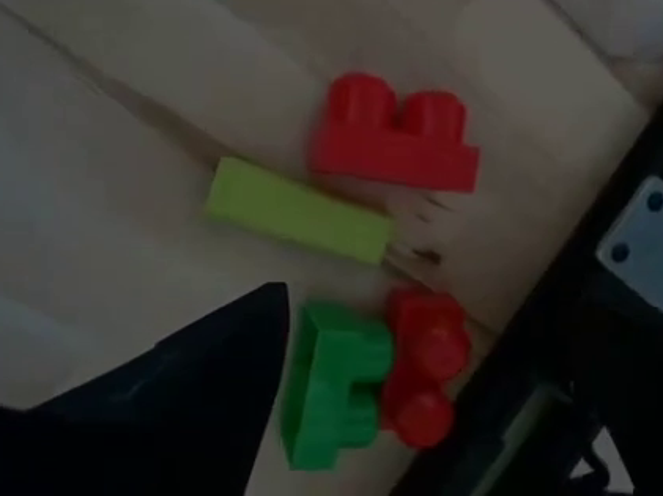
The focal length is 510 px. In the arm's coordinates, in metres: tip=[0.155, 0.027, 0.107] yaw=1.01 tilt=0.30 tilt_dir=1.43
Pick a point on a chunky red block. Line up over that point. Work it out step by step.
Chunky red block: at (375, 144)
Going straight down, the gripper lands at: (340, 199)
Gap right in the image ~ 0.011 m
Gap up in the image ~ 0.024 m
Image right, in the arm's axes = (cos(yaw), sin(yaw)) = (cos(1.01), sin(1.01)) = (0.532, 0.847)
Image up, in the arm's axes = (-sin(yaw), cos(yaw)) = (-0.847, 0.532)
Move = gap right * image right + gap up * image up = 0.011 * (0.532, 0.847) + 0.024 * (-0.847, 0.532) = (-0.014, 0.022) m
New position = tip + move = (0.155, 0.027) + (-0.014, 0.022) = (0.141, 0.049) m
Length of the move = sqrt((-0.014)**2 + 0.022**2) = 0.026 m
Already lined up (within 0.02 m)? 0.026 >= 0.02, so no
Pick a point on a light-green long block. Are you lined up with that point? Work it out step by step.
Light-green long block: at (257, 199)
Going straight down, the gripper lands at: (340, 199)
Gap right in the image ~ -0.034 m
Gap up in the image ~ 0.003 m
Image right, in the arm's axes = (cos(yaw), sin(yaw)) = (cos(1.01), sin(1.01)) = (0.532, 0.847)
Image up, in the arm's axes = (-sin(yaw), cos(yaw)) = (-0.847, 0.532)
Move = gap right * image right + gap up * image up = -0.034 * (0.532, 0.847) + 0.003 * (-0.847, 0.532) = (-0.021, -0.027) m
New position = tip + move = (0.155, 0.027) + (-0.021, -0.027) = (0.134, 0.000) m
Length of the move = sqrt((-0.021)**2 + (-0.027)**2) = 0.034 m
Lined up (within 0.02 m)? 0.034 >= 0.02, so no
